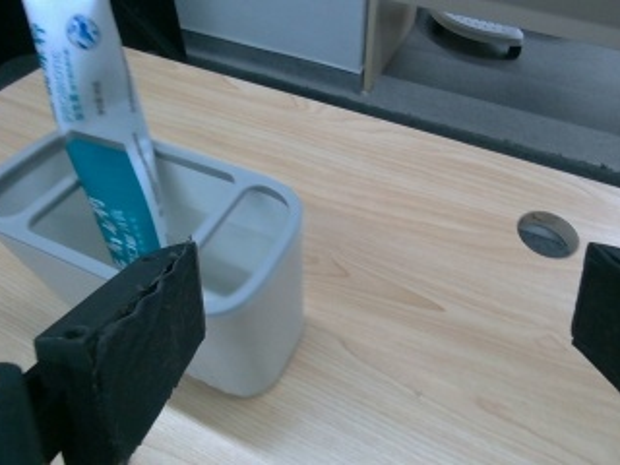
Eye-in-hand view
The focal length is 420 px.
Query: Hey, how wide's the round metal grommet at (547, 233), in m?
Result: Just about 0.049 m.
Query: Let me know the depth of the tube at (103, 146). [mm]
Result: It's roughly 195 mm from the lens.
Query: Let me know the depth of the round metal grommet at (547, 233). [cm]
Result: About 36.0 cm.
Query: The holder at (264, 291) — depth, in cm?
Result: It's about 17.7 cm away.
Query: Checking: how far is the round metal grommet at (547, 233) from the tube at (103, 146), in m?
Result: About 0.330 m, straight-line.
